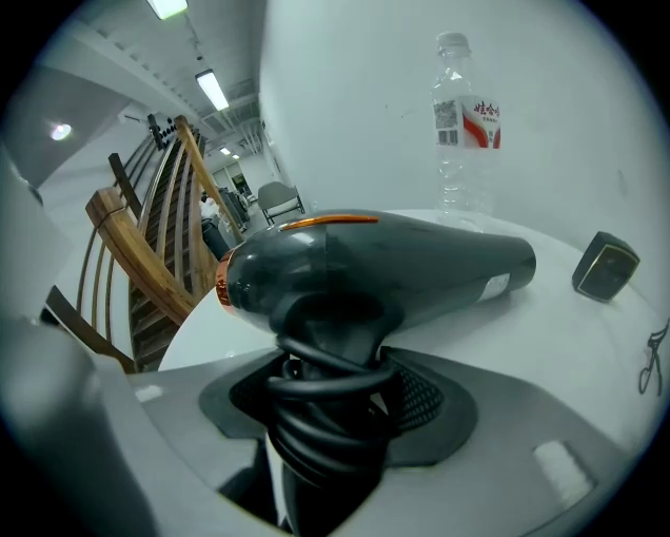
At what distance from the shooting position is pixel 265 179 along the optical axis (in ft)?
13.16

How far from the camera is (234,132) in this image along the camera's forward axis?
2.95 meters

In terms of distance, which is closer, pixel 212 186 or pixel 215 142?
pixel 212 186

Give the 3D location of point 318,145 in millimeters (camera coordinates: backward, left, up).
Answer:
(-841, 100, 765)

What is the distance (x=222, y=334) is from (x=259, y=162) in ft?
16.59

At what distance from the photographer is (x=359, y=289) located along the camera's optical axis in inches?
3.11

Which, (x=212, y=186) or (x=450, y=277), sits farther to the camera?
(x=212, y=186)

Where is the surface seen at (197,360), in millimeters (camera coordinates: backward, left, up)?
(-142, 167, -112)

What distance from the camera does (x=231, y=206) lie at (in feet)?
9.90

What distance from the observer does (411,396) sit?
0.07m

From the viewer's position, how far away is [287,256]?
0.250 feet

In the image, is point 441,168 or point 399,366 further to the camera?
point 441,168

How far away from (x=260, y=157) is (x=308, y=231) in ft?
16.85

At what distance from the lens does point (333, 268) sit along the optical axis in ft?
0.25

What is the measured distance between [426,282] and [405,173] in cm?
46.3

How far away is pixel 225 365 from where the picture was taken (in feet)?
0.21

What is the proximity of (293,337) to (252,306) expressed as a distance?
0.03 metres

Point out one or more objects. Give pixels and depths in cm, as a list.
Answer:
- barrel [397, 263]: 8.1 cm
